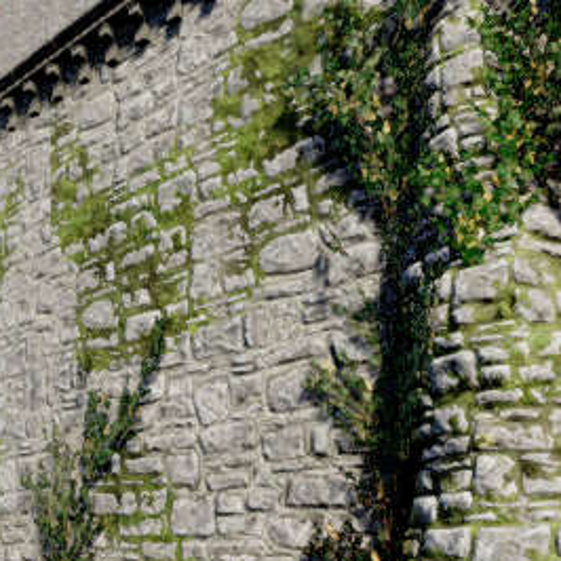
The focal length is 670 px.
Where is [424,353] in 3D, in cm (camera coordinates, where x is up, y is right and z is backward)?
(-104, 191, -930)

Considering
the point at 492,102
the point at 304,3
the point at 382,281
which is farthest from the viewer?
the point at 304,3

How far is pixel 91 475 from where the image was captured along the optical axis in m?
13.9

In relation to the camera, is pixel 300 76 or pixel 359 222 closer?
pixel 359 222

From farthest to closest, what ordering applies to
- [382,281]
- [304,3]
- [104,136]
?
[104,136] → [304,3] → [382,281]

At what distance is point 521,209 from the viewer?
9.31m

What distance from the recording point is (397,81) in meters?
11.8

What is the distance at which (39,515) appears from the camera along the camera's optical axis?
14.4m

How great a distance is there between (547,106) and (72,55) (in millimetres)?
11456

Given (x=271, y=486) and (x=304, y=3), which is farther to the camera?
(x=304, y=3)

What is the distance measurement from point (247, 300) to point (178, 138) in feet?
13.7

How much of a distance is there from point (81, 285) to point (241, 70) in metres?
5.87

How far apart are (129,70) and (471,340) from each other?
10740 mm

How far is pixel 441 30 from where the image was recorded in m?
11.2

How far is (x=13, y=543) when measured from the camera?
14941 millimetres

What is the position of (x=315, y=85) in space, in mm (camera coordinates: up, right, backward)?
(3225, 518, -12211)

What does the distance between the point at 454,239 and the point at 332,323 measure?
2.65 m

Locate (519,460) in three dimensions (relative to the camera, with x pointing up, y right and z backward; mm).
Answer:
(-2214, 2839, -8221)

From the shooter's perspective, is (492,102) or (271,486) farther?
(271,486)

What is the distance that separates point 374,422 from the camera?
34.4 feet

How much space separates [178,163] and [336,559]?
852cm

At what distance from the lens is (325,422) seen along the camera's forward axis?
11030mm

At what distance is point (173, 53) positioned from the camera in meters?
15.2
